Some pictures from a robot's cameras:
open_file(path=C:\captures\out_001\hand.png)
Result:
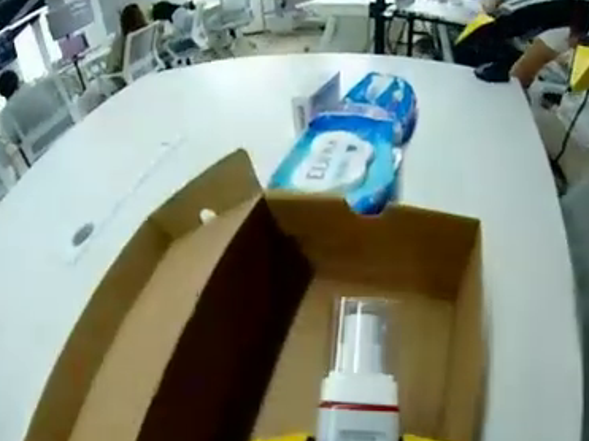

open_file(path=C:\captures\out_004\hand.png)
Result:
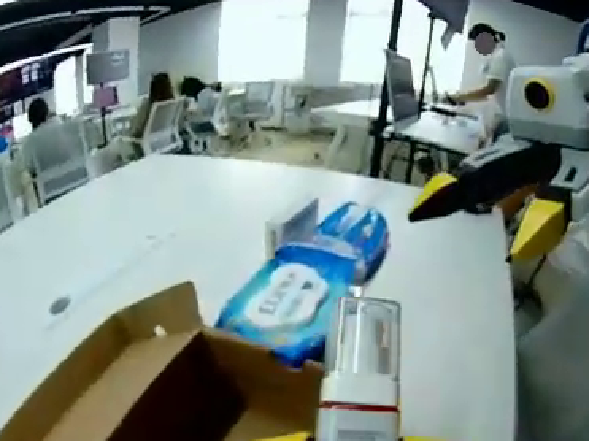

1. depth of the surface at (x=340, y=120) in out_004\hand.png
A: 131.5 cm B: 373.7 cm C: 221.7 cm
C: 221.7 cm
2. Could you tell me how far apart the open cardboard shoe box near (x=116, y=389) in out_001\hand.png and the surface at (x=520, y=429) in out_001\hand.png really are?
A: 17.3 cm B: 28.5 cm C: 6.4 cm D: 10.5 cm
B: 28.5 cm
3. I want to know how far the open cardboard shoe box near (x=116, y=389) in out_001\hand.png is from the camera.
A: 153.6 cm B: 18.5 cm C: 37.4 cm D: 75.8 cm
B: 18.5 cm
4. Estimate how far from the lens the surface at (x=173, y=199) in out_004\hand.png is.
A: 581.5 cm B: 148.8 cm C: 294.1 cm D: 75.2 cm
D: 75.2 cm
